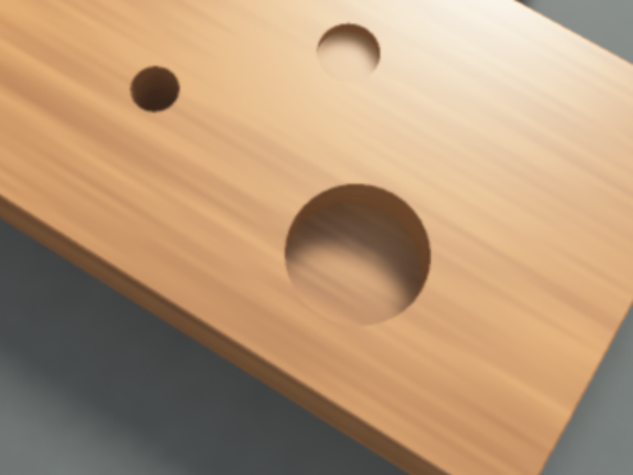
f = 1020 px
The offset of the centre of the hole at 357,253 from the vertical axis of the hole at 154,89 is 0.06 m.
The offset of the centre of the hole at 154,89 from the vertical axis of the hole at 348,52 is 0.05 m.
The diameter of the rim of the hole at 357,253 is 0.03 m.
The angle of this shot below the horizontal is 75 deg.
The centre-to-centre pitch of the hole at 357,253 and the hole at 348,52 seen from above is 0.05 m.
